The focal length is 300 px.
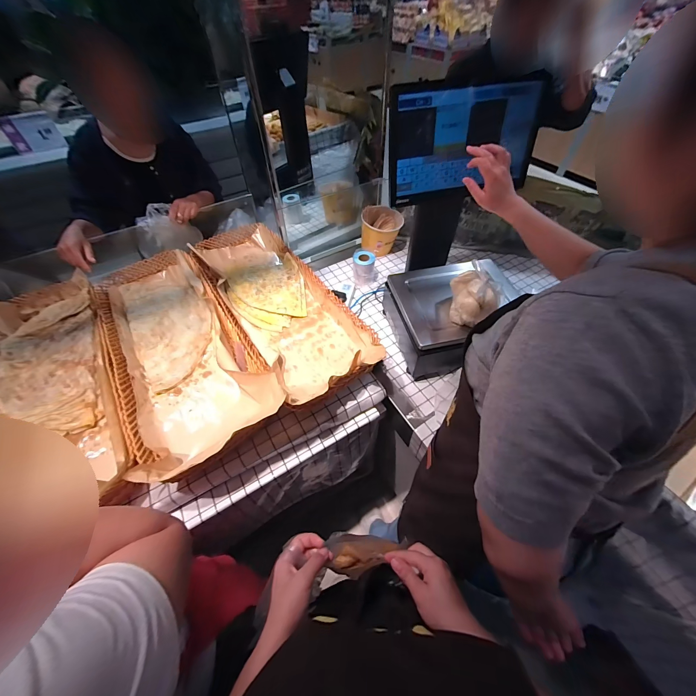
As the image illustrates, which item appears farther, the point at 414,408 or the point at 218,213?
the point at 218,213

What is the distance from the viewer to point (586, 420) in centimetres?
24.8

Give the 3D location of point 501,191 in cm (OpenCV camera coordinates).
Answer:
(33.9, -34.5, 65.3)

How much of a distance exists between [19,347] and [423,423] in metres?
1.038

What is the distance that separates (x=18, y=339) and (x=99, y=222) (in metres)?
0.407

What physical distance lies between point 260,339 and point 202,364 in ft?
0.582

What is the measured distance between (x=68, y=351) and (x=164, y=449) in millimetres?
422

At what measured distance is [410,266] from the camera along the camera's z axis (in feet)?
3.262

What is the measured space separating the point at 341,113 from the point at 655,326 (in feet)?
7.732

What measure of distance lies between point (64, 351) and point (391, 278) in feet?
3.030

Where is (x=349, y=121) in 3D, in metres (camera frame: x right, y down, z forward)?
(0.011, -1.444, 1.888)

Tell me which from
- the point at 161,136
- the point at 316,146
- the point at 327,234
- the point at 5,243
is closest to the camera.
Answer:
the point at 5,243

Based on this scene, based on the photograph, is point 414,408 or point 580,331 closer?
point 580,331

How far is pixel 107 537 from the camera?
1.210 ft

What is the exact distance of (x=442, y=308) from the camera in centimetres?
86.1

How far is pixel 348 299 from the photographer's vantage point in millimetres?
1038

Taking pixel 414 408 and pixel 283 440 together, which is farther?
pixel 414 408

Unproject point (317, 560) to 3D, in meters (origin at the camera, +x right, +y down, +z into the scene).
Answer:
(-0.042, 0.289, 0.403)

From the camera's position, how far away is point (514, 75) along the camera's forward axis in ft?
3.886

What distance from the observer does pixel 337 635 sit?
0.299 metres

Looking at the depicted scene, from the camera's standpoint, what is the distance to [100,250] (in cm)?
84.3

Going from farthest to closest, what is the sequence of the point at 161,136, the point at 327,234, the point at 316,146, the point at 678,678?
the point at 316,146
the point at 327,234
the point at 161,136
the point at 678,678

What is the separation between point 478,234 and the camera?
1245mm
